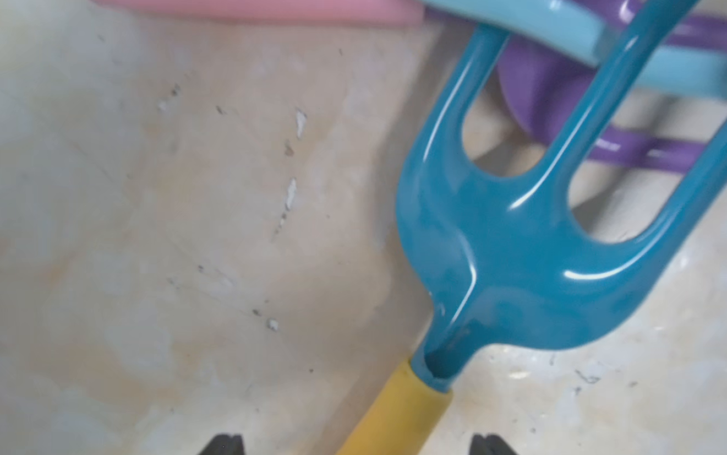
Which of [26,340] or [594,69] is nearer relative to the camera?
[594,69]

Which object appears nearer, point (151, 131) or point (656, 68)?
point (656, 68)

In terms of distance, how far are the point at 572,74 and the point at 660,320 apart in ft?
0.241

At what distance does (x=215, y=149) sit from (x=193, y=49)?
2.9 cm

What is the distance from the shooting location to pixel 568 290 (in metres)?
0.093

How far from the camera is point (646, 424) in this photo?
0.118m

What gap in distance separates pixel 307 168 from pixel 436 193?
0.043 metres

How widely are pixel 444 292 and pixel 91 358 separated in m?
0.126

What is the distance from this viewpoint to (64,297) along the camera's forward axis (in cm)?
12.6

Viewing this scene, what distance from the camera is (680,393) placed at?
0.116 meters

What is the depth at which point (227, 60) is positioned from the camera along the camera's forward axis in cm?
11.4

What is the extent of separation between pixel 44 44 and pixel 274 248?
3.87 inches

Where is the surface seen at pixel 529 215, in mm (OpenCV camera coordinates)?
(40, -3, 92)

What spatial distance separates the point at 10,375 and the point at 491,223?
0.578ft

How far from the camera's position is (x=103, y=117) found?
0.118m

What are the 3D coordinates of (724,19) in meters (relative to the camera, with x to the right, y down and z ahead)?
(0.092, -0.050, 0.100)

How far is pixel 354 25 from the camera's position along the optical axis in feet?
0.362

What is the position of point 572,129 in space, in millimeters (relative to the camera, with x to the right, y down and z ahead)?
(49, -21, 90)

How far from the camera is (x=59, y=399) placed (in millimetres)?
130

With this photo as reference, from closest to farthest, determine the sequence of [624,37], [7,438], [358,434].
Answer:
[624,37], [358,434], [7,438]

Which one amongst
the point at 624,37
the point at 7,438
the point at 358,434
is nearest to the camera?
the point at 624,37

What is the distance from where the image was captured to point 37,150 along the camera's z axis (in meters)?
0.121

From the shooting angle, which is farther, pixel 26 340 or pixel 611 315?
pixel 26 340
